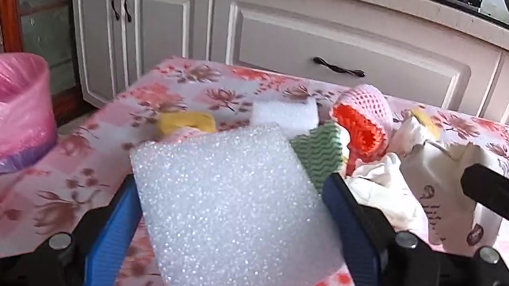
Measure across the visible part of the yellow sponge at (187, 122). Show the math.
Real size ≈ 7.0 cm
Edges: (158, 126), (214, 120)
Size in the image = √((214 − 158)² + (126 − 120)²) = 56 px
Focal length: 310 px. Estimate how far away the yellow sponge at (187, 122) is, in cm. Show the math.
Depth = focal length × real size / size in the image = 310 × 7.0 / 56 = 38.8 cm
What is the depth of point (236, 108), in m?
0.473
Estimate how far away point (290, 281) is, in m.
0.085
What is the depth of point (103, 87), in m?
1.268
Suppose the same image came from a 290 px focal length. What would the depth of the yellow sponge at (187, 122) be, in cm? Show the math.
Depth = focal length × real size / size in the image = 290 × 7.0 / 56 = 36.2 cm
